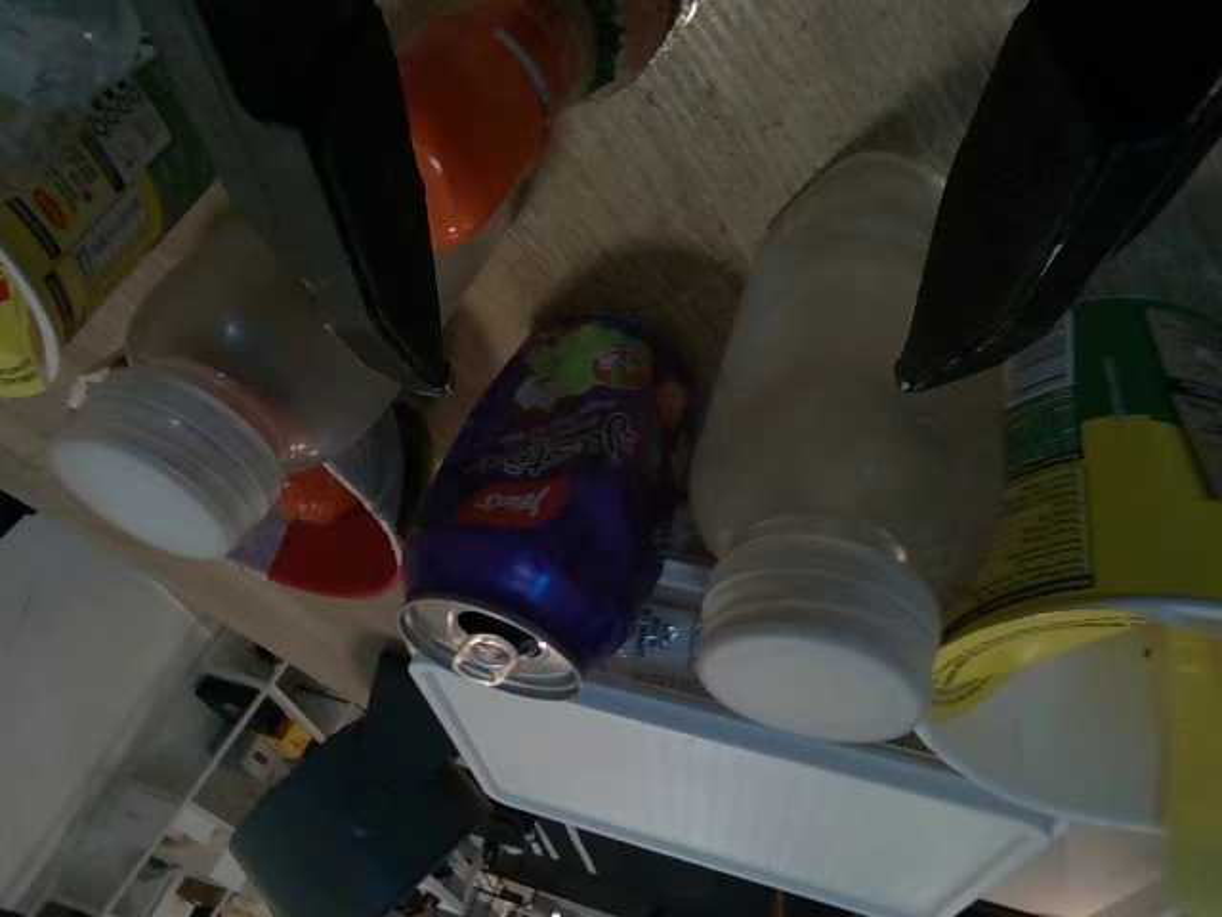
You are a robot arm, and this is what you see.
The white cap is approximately 36 millimetres in width.
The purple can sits 182 millimetres from the camera.
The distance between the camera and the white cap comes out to 114 millimetres.
